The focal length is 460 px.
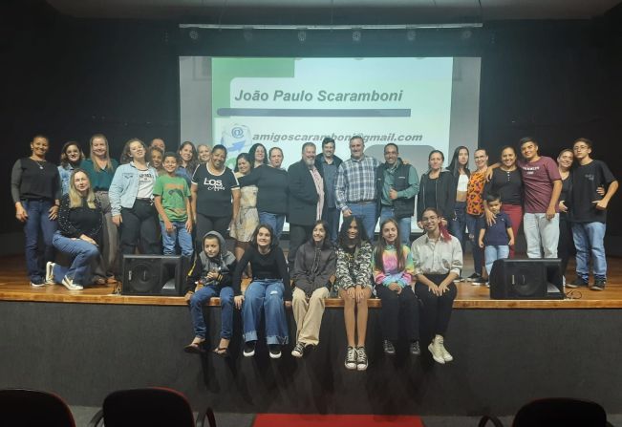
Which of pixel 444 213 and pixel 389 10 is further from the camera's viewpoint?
pixel 389 10

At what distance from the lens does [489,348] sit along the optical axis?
3.34m

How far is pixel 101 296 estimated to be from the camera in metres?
3.43

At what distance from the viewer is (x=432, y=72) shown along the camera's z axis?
19.9 ft

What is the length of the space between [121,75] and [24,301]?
13.0 feet

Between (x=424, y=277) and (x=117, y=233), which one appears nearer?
(x=424, y=277)

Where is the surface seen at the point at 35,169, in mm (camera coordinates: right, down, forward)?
(-2448, -391, 4098)

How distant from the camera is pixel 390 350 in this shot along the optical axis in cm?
320

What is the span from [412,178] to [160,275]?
99.2 inches

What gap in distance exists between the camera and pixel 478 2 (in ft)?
19.6

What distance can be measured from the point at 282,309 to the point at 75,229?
207 cm

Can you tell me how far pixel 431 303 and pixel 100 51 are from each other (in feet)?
18.9

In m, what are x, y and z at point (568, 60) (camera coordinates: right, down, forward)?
(3.58, -2.13, 6.42)

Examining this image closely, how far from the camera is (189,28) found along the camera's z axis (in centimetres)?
589

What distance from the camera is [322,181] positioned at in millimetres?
4633

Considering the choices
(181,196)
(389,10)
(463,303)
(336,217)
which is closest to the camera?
(463,303)

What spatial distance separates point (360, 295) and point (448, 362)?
83cm

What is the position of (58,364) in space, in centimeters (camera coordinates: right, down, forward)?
(-189, 113, 346)

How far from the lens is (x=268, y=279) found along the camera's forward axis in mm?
3398

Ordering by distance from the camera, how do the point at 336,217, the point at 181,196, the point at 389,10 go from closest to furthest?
1. the point at 181,196
2. the point at 336,217
3. the point at 389,10

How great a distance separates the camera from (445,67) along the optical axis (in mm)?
6047

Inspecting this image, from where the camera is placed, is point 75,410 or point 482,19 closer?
point 75,410

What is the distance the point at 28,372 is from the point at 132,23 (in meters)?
4.89
